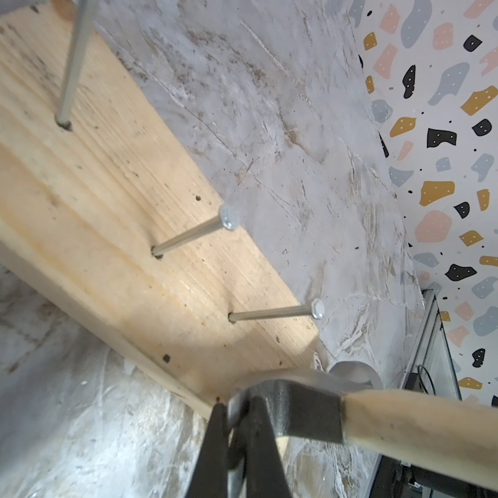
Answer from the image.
<question>Going 20mm along the direction the fingers point: short of the nail near [226, 220] still? (yes/no)</question>
<answer>No</answer>
<question>Compute the up-down displacement of the nail near [226, 220] from the gripper's pointing axis in the gripper's frame. Tell me briefly.</question>
<answer>63mm up.</answer>
